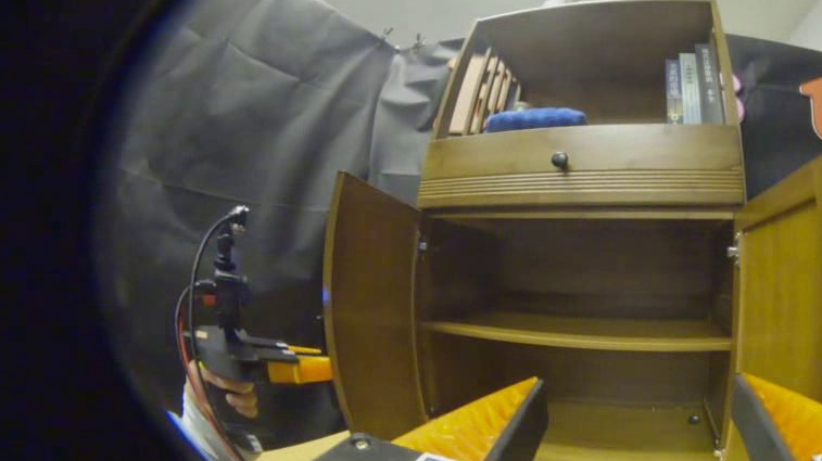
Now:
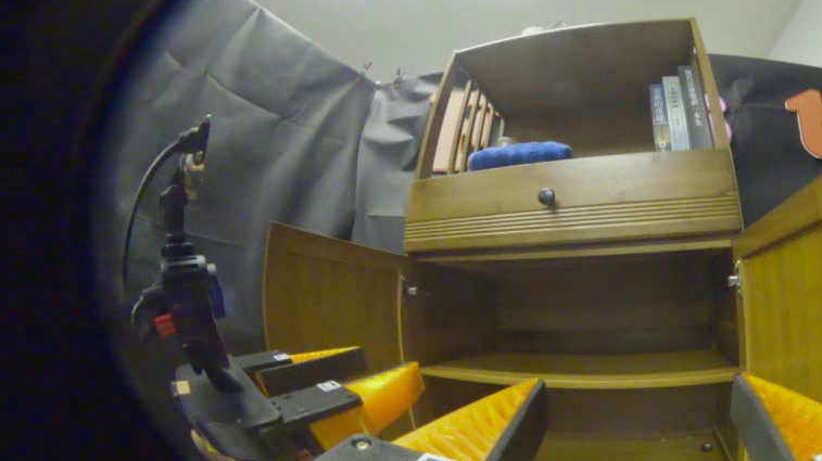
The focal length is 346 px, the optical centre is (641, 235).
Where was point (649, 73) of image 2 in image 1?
[667, 49]
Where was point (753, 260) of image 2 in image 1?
[751, 233]
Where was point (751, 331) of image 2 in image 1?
[745, 304]
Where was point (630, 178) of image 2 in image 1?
[641, 147]
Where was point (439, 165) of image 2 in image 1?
[455, 126]
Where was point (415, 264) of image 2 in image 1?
[426, 220]
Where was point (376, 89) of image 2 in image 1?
[395, 53]
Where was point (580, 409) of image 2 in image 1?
[575, 371]
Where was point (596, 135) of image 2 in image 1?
[610, 104]
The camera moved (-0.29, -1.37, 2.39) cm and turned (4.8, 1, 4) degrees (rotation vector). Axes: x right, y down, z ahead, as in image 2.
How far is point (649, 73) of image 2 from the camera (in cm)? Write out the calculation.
Same point in image 1: (667, 49)
Lens distortion: too large to triangulate
Depth by eye ~ 81.4 cm
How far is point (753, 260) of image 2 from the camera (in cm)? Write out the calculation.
Same point in image 1: (751, 233)
Lens distortion: small
Without the rotation = (751, 233) rotated by (-4.8, -1, -4) degrees = (745, 255)
Parallax in x = 745 - 753 = -8 px, too small to triangulate
Depth by eye ~ 42.3 cm
